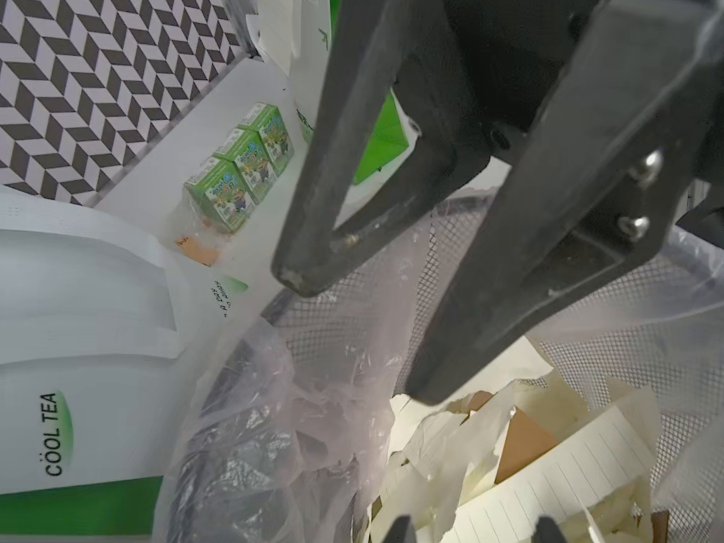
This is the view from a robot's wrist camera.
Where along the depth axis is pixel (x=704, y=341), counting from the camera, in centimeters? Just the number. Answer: 16.5
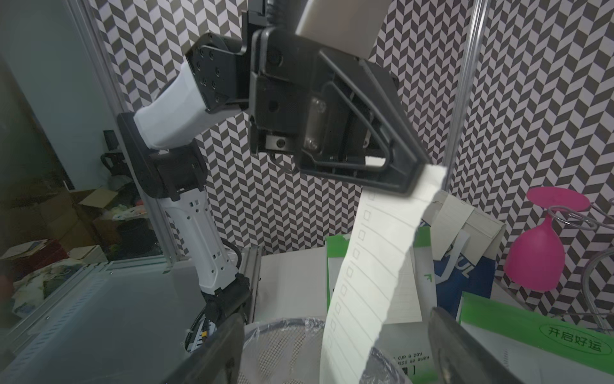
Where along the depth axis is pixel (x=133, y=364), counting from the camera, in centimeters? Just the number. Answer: 46.2
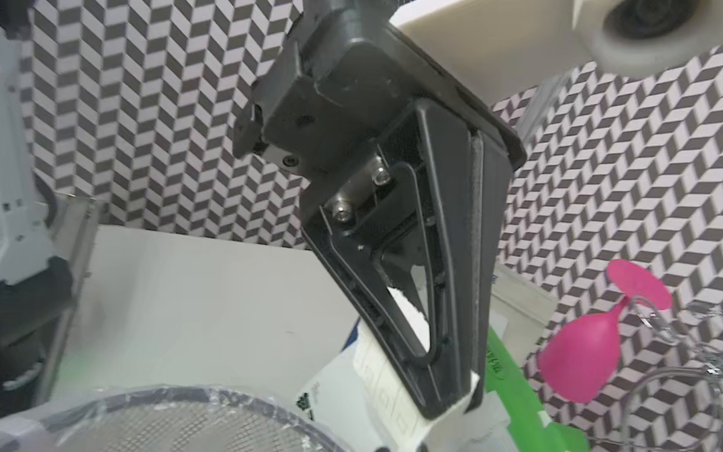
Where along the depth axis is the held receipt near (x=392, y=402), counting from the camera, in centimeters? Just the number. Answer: 12.1
